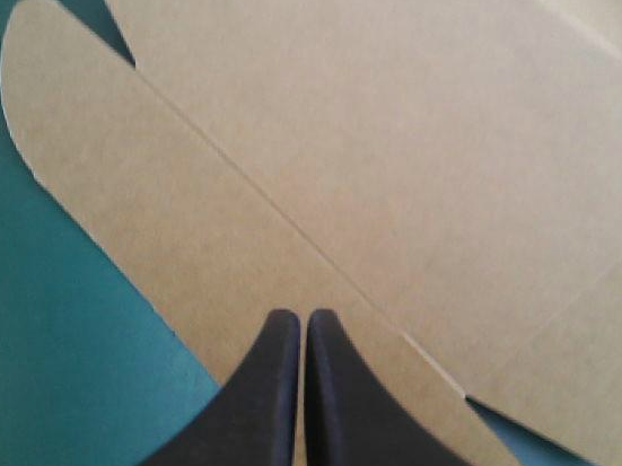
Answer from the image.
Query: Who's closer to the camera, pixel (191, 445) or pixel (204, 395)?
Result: Pixel (191, 445)
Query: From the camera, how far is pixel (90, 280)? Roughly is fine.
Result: 33 centimeters
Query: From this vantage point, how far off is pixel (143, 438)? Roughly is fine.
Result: 31 centimeters
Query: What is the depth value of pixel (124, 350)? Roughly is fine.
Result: 33 centimeters
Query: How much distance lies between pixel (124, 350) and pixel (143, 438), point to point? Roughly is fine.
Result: 5 centimeters
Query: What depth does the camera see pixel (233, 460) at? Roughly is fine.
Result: 7 centimeters
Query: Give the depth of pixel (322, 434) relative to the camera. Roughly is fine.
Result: 8 centimeters
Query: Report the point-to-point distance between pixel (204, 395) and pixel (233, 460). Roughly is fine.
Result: 26 centimeters
